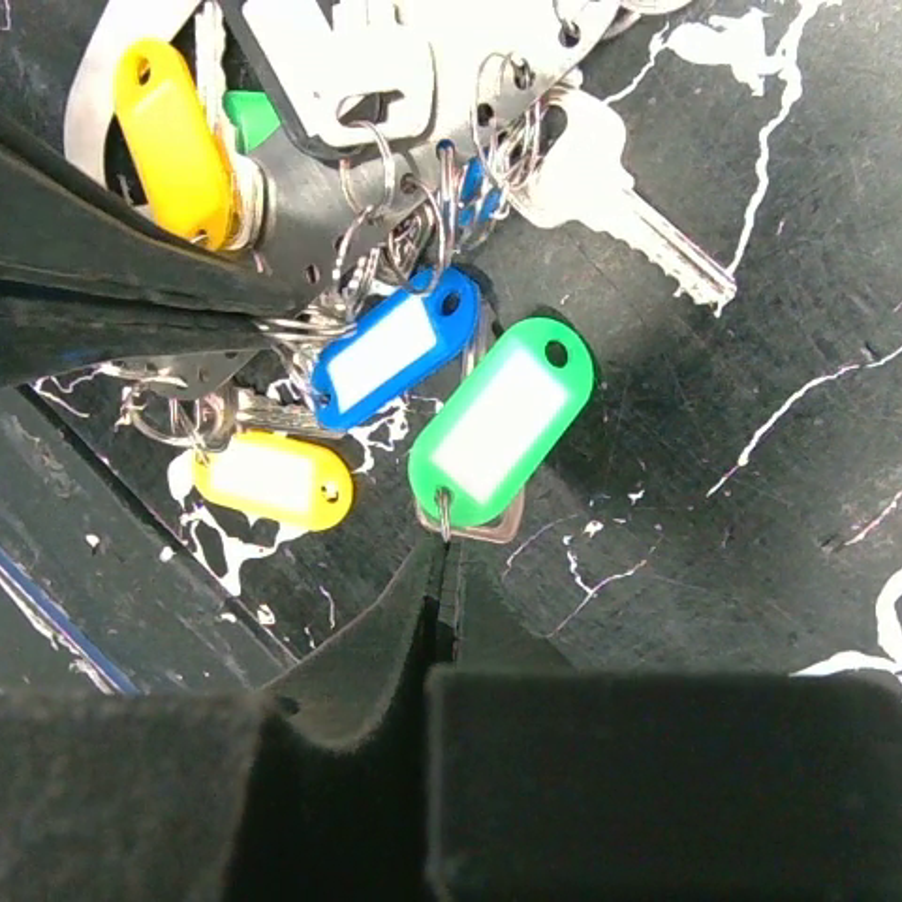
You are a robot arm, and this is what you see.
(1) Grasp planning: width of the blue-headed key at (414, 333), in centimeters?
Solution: About 2cm.
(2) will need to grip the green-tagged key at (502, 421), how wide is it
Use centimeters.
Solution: About 2cm.
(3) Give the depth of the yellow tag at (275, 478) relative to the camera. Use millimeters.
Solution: About 210mm.
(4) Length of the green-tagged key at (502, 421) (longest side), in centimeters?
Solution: About 5cm.
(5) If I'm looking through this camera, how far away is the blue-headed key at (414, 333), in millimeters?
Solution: About 173mm.
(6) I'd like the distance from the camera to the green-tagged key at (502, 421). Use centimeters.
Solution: About 16cm.
